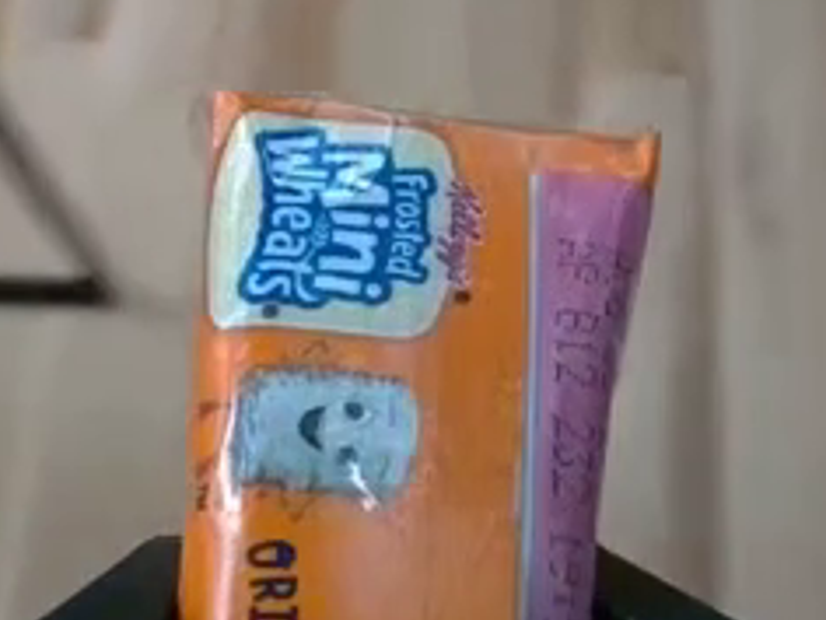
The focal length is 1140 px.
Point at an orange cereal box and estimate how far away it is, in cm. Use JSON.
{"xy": [411, 495], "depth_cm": 8.9}
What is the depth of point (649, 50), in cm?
40.4
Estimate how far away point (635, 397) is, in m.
0.365
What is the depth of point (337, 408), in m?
0.091
